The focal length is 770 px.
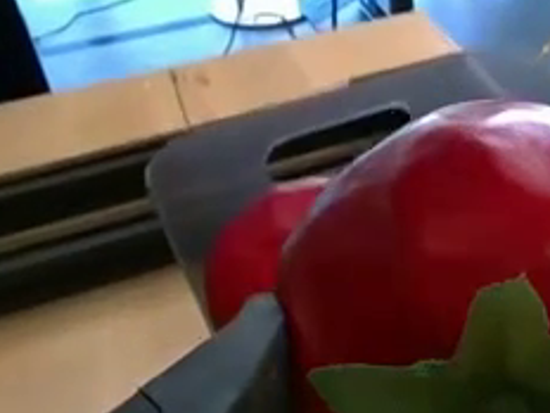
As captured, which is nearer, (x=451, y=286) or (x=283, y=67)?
(x=451, y=286)

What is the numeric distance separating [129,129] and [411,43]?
6.79 inches

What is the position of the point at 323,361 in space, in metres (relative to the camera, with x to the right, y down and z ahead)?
(0.006, 0.019, 0.093)

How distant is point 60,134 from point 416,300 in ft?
1.23

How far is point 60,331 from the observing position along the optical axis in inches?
12.68

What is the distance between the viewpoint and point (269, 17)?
264.5cm

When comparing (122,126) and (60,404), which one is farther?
(122,126)

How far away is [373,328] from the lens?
0.294 feet

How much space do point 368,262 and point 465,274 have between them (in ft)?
0.04

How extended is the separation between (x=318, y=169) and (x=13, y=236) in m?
0.13

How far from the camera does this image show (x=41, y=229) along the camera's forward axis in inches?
13.68

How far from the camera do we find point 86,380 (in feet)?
0.98

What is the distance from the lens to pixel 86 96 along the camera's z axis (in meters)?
0.47

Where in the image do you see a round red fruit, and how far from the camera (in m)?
(501, 278), 0.084 m

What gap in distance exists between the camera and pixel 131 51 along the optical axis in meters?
2.58

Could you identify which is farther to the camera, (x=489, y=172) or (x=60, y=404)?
(x=60, y=404)

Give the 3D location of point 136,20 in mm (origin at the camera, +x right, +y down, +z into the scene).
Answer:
(-456, -639, 2790)

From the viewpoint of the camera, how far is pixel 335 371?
0.09m
